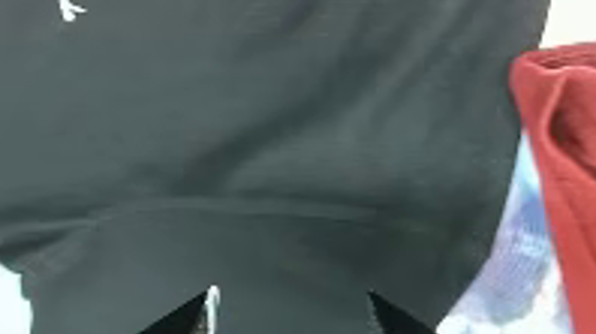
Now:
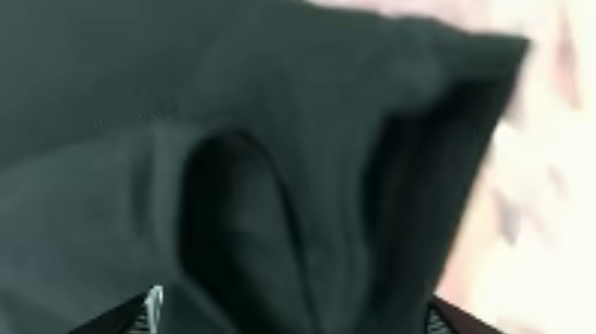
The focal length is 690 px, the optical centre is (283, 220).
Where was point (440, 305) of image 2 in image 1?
on the gripper
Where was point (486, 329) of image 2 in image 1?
on the gripper
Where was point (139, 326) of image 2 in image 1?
on the gripper
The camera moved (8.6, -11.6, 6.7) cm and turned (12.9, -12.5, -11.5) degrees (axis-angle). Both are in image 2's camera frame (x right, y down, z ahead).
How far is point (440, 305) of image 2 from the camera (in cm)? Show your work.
Match in image 1: it moves with the camera, so can't triangulate
Estimated depth ≈ 15.6 cm
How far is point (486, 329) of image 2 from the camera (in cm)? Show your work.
Match in image 1: it moves with the camera, so can't triangulate
Estimated depth ≈ 14.2 cm
